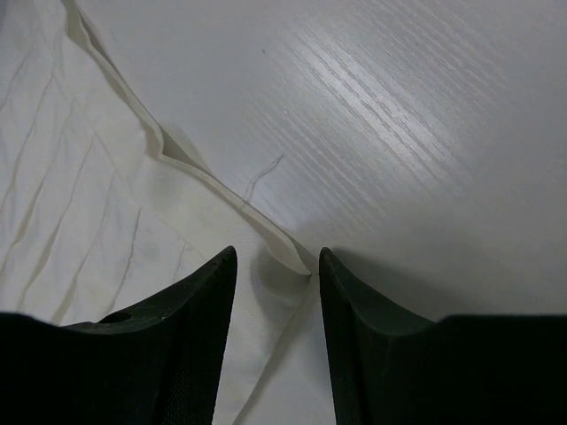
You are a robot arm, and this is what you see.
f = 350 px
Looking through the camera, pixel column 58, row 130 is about 9.8 inches away.
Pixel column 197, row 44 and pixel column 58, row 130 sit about 5.8 inches from each other.
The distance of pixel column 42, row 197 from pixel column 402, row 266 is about 10.9 inches.
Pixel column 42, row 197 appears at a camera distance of 10.7 inches.
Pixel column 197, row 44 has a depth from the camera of 6.7 inches.
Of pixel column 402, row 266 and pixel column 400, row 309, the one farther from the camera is pixel column 402, row 266.
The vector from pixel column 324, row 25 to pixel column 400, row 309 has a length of 4.4 inches.
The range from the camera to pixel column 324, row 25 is 5.3 inches.
